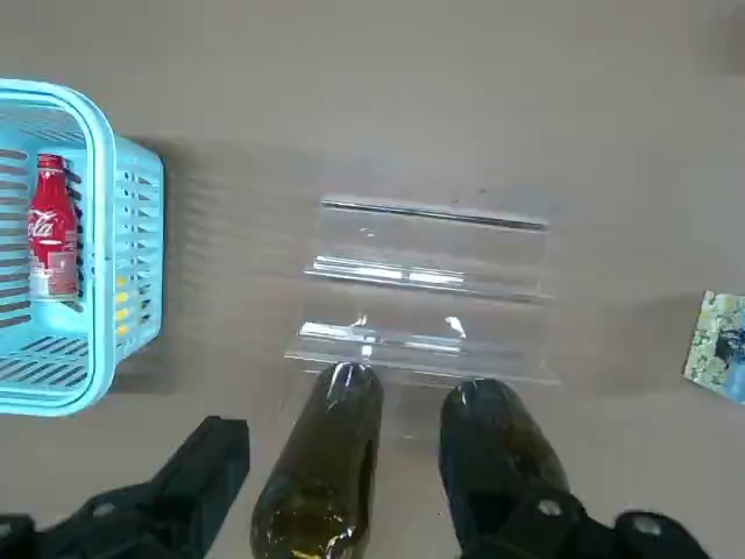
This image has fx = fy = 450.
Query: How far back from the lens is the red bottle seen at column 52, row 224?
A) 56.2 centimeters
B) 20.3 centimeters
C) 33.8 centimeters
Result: A)
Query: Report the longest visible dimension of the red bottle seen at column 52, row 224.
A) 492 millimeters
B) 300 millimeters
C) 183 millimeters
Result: C)
